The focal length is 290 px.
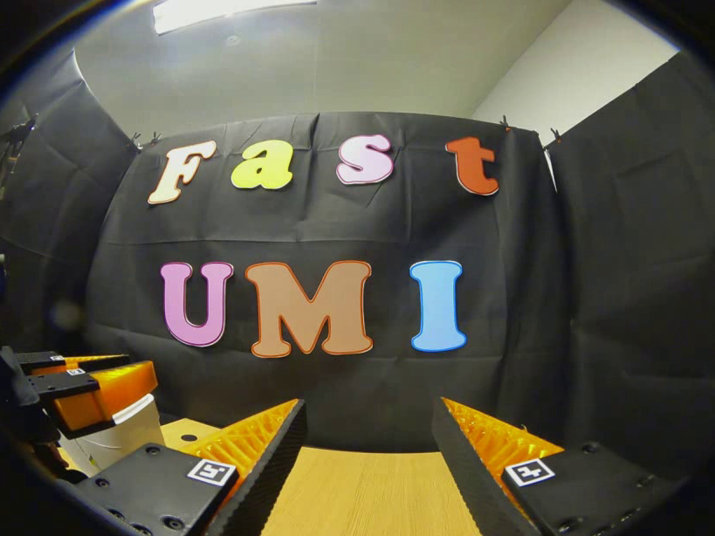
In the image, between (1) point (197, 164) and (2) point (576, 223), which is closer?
(2) point (576, 223)

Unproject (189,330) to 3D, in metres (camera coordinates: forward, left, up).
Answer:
(0.803, 0.547, -0.213)

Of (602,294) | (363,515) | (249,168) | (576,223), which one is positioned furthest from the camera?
(249,168)

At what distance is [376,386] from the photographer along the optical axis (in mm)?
746

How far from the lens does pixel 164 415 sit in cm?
72.6

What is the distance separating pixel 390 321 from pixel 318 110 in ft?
6.454

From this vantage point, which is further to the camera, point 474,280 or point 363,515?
point 474,280

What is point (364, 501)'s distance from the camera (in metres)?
0.399

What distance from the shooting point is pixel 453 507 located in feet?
1.130

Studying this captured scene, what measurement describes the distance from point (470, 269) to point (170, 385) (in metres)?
1.077

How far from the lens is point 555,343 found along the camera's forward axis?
71.7 cm

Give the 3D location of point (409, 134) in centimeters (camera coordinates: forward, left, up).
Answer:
(97.1, -18.7, 57.3)

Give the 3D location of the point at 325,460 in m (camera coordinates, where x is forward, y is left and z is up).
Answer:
(0.607, 0.092, -0.579)

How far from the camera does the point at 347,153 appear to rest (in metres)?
0.953

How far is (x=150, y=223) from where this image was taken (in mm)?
940

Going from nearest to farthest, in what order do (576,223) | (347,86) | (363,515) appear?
(363,515), (576,223), (347,86)

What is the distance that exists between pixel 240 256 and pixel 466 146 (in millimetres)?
897

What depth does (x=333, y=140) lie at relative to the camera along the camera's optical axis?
999mm

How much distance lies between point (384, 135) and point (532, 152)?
574mm

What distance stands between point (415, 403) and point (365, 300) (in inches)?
14.46

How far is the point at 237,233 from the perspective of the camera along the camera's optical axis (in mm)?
889

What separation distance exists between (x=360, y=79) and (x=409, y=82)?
1.138ft
